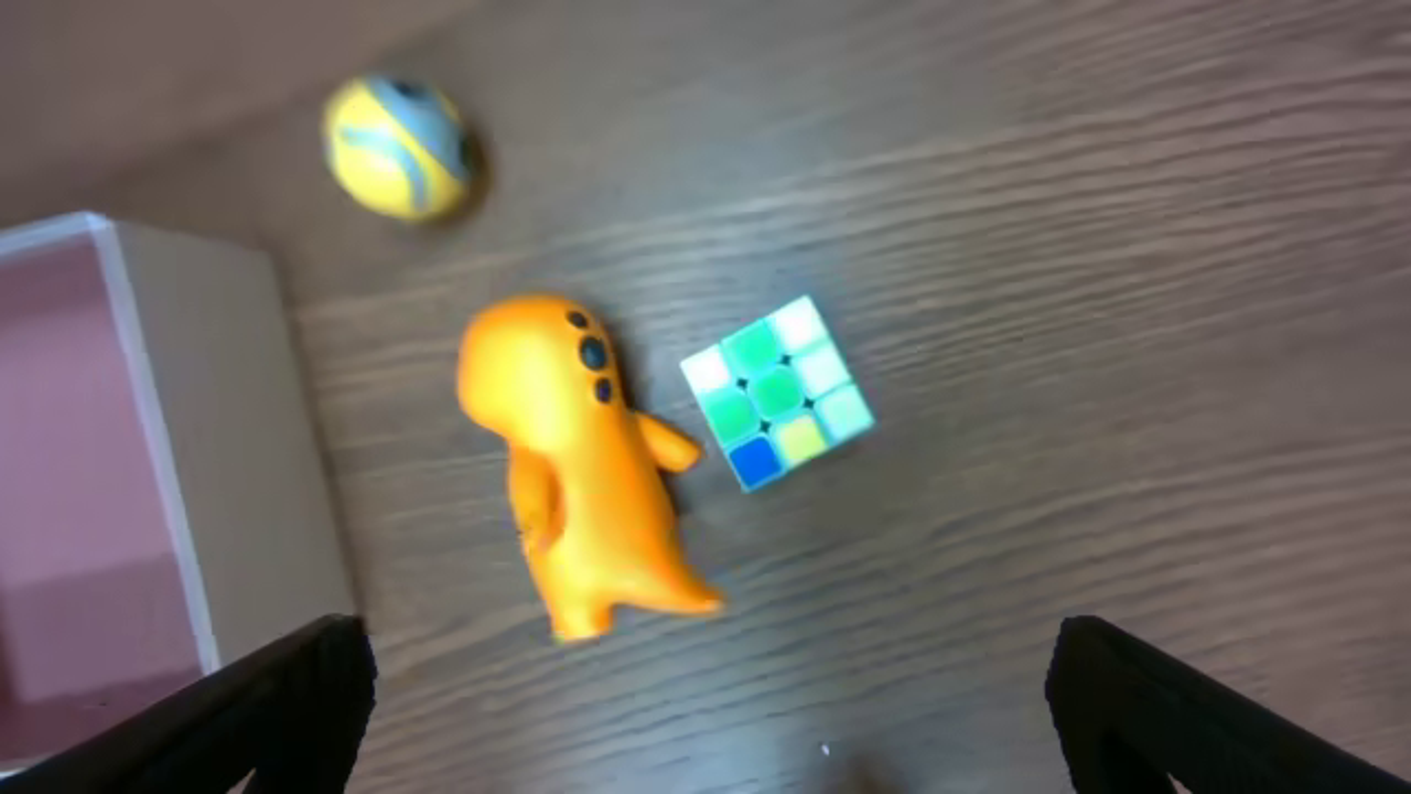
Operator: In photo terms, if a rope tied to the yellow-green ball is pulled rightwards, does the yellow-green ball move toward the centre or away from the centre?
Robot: toward the centre
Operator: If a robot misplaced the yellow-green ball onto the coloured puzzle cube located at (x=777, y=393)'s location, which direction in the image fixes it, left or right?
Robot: left
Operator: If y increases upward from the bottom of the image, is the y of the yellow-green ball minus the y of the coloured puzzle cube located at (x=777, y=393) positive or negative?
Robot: positive
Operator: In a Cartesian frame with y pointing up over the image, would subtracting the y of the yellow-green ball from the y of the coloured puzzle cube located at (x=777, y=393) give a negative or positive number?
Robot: negative
